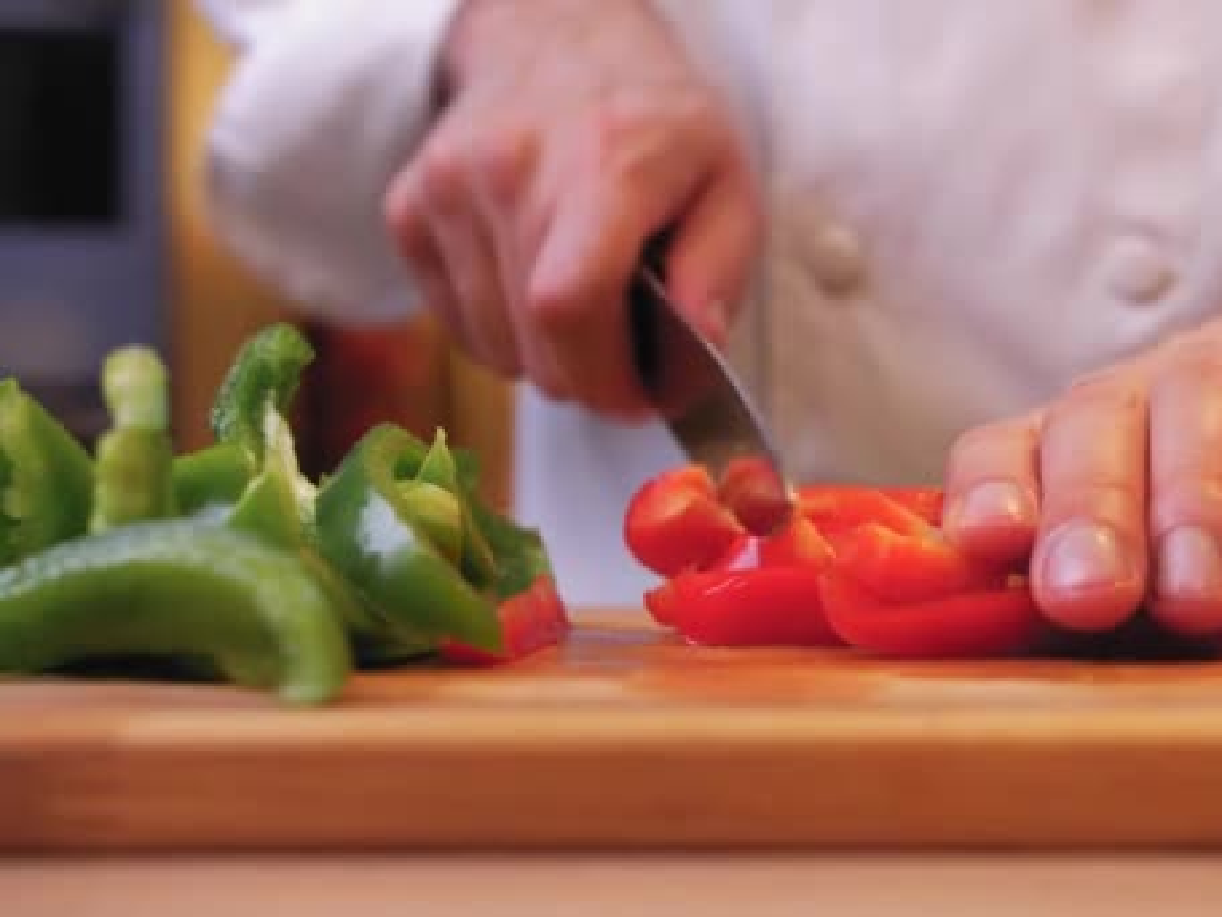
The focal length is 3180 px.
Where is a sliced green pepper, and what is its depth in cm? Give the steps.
Pixel: (397, 542)
Edge pixels: (347, 457), (489, 650)
Size in pixels = √((489 − 347)² + (650 − 457)²) = 240 px
True size ≈ 5.5 cm
Distance from the camera = focal length × true size / size in pixels = 3180 × 5.5 / 240 = 72.9 cm
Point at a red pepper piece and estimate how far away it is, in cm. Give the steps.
Pixel: (933, 620)
Edge pixels: (826, 615), (1046, 628)
Size in pixels = √((1046 − 826)² + (628 − 615)²) = 220 px
True size ≈ 5.3 cm
Distance from the camera = focal length × true size / size in pixels = 3180 × 5.3 / 220 = 76.6 cm
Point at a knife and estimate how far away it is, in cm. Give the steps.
Pixel: (703, 398)
Edge pixels: (633, 285), (781, 524)
Size in pixels = √((781 − 633)² + (524 − 285)²) = 281 px
True size ≈ 8.4 cm
Distance from the camera = focal length × true size / size in pixels = 3180 × 8.4 / 281 = 95.1 cm
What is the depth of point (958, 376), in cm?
107.6
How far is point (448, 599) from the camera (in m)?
0.72
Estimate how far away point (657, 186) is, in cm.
96.5
